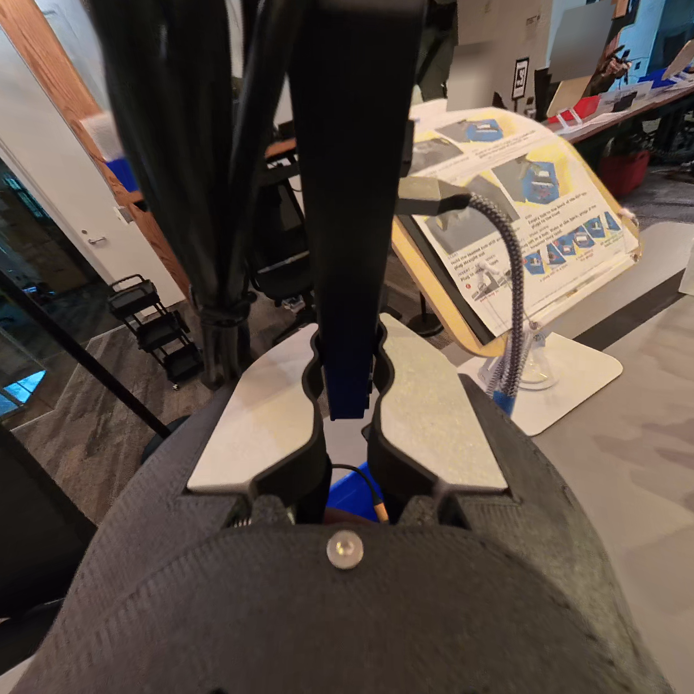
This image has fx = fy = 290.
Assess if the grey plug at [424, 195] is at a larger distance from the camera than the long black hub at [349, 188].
Yes

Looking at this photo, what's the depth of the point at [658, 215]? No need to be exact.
About 229 centimeters

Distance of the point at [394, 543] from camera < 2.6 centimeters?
No

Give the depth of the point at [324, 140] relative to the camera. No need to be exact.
About 6 centimeters

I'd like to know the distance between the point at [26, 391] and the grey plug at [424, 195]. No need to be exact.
About 392 centimeters

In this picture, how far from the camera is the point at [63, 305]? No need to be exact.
About 426 centimeters

